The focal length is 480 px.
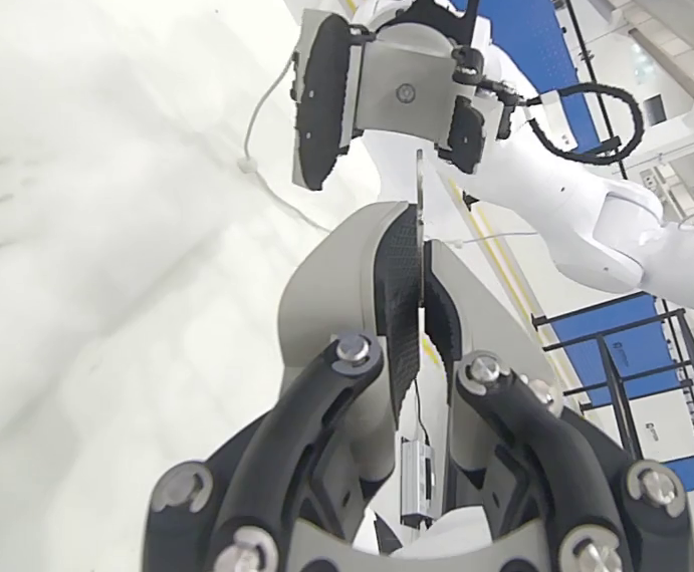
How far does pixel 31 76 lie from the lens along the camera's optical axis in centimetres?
27.2

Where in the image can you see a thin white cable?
(271, 193)

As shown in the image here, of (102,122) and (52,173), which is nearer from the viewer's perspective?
(52,173)

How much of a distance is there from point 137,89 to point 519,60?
9.850 ft

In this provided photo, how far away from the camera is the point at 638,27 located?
5.755 meters

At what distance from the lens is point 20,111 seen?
263 mm

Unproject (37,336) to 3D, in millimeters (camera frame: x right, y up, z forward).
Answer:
(-143, -23, 246)

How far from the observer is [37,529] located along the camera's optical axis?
228 millimetres

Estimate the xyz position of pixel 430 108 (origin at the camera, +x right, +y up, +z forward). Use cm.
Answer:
(4.0, 8.8, 22.9)

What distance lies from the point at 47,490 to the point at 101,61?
244 millimetres

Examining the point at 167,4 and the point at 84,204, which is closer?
the point at 84,204

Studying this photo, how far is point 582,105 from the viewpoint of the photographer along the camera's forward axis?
2.789m

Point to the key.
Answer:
(419, 178)

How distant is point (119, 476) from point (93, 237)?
126 mm

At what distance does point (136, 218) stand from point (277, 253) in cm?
13.5

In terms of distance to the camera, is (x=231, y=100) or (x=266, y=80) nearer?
(x=231, y=100)

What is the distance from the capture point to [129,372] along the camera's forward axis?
0.283 m

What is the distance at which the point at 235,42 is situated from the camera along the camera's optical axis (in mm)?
450

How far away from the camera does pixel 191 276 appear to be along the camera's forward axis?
33.6 centimetres
